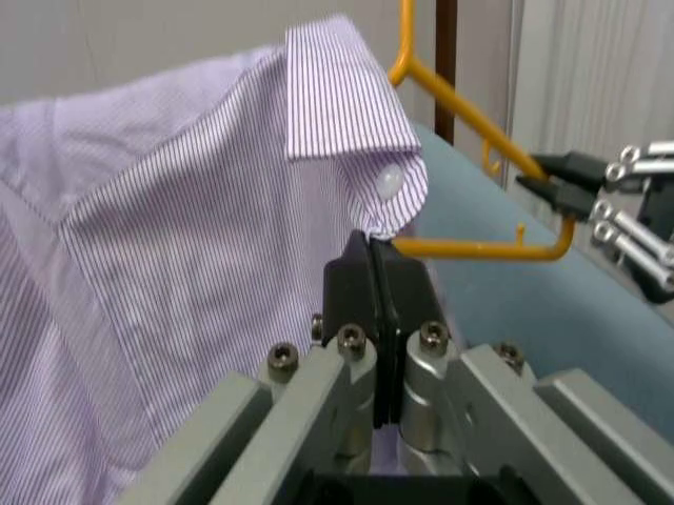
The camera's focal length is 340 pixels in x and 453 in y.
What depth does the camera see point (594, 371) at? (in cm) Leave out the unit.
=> 48.5
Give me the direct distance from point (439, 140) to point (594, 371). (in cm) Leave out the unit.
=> 45.2
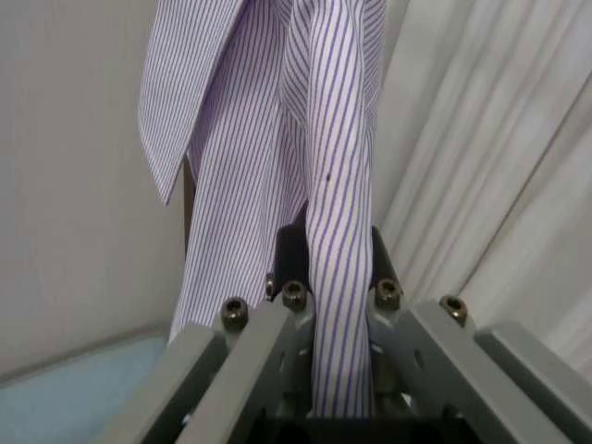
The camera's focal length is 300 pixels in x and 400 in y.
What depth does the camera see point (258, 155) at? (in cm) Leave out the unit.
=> 16.6
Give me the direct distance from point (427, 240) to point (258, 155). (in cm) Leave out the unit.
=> 48.2
